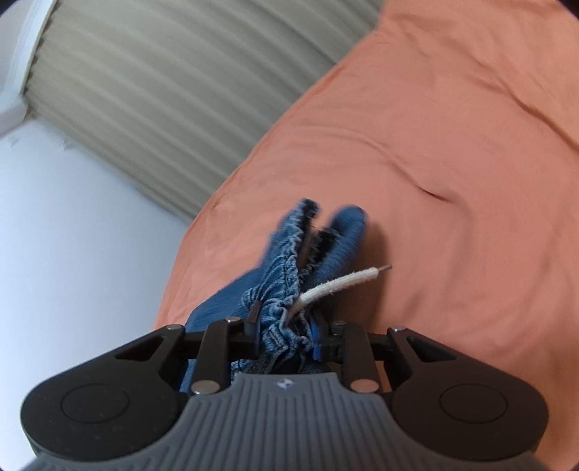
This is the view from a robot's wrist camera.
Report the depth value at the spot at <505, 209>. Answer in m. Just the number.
0.16

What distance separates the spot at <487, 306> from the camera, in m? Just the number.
0.15

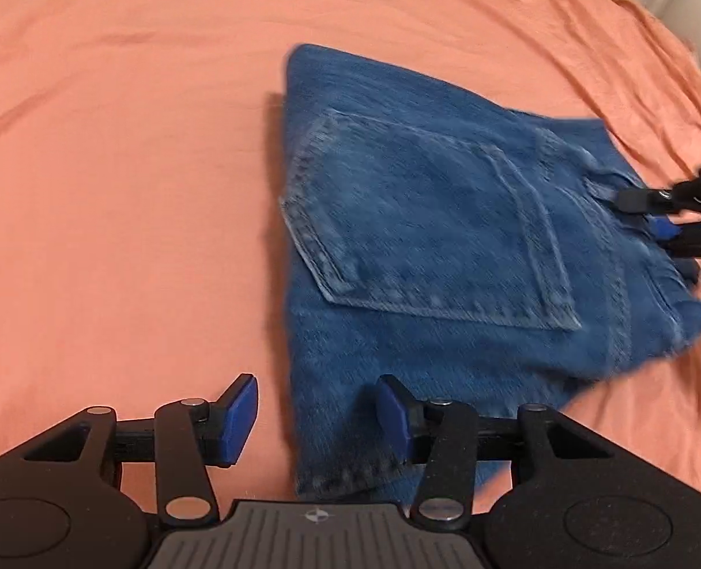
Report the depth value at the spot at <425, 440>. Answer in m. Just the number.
0.10

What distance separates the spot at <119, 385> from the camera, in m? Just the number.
0.16

